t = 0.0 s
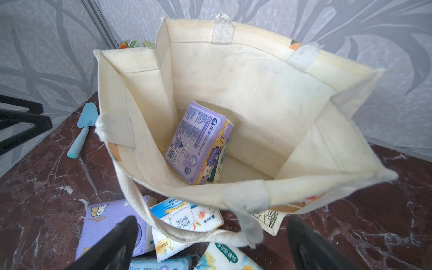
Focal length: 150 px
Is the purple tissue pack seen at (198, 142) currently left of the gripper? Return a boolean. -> True
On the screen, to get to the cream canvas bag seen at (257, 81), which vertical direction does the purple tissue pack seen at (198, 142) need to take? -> Up
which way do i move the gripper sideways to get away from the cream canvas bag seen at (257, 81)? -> Left
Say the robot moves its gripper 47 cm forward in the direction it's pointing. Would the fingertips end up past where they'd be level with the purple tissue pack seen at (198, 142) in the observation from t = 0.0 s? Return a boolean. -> True
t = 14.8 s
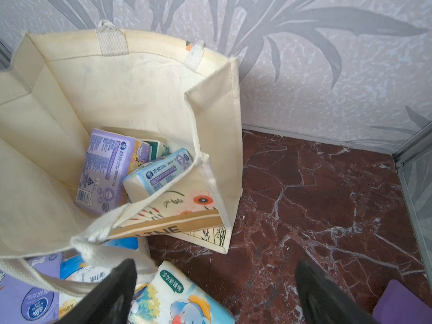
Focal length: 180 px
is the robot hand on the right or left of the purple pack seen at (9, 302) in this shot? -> Right
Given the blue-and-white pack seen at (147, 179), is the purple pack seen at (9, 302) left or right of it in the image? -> Left
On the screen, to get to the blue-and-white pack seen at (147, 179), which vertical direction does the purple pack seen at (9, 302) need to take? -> Up
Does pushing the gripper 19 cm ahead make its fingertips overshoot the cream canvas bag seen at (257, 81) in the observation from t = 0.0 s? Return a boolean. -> False
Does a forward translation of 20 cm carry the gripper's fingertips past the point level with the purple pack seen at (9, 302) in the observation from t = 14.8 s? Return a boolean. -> True
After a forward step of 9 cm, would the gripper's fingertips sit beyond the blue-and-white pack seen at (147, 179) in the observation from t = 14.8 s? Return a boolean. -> False
